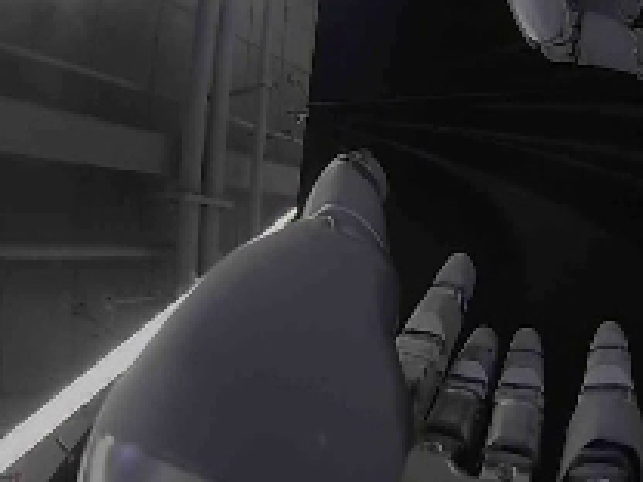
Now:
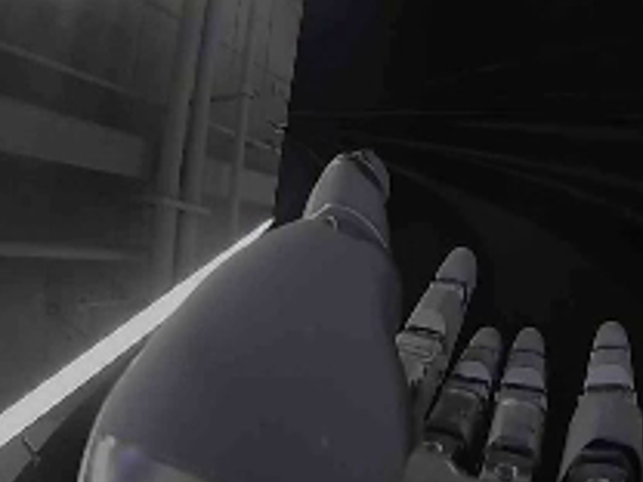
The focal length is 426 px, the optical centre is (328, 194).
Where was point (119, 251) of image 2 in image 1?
[143, 248]
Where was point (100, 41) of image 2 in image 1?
[117, 41]
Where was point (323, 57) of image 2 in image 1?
[342, 45]
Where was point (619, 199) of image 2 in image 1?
out of view
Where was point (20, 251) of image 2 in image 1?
[45, 254]
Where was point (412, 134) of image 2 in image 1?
[435, 118]
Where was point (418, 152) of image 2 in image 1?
[442, 137]
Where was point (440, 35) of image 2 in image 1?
[460, 18]
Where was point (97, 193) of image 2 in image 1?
[119, 191]
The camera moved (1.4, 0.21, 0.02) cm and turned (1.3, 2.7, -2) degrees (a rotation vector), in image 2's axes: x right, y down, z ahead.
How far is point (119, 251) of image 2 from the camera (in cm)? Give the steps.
Same point in image 1: (143, 248)
Lens distortion: too large to triangulate
Depth: about 214.7 cm
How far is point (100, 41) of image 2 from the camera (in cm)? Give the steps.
Same point in image 1: (117, 41)
Lens distortion: too large to triangulate
Depth: about 202.1 cm
